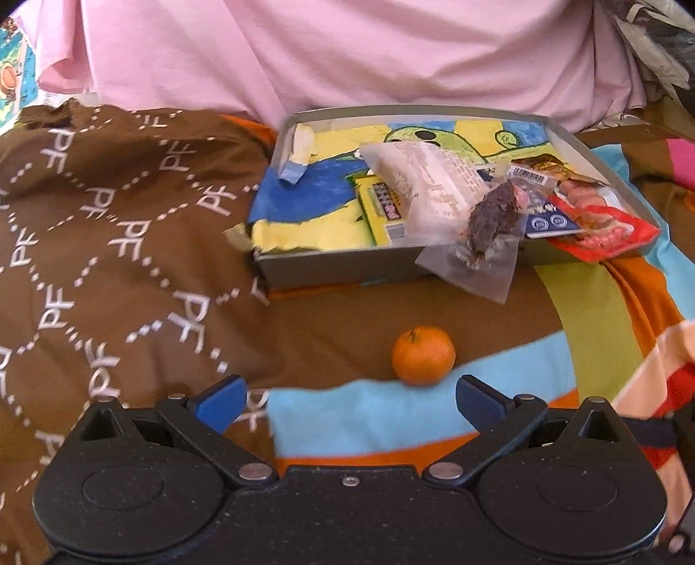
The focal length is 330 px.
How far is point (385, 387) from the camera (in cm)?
18.4
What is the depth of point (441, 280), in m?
0.224
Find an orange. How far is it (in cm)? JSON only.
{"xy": [423, 353], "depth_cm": 17.4}
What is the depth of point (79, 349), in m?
0.137
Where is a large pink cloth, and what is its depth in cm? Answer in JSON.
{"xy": [259, 59], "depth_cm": 29.9}
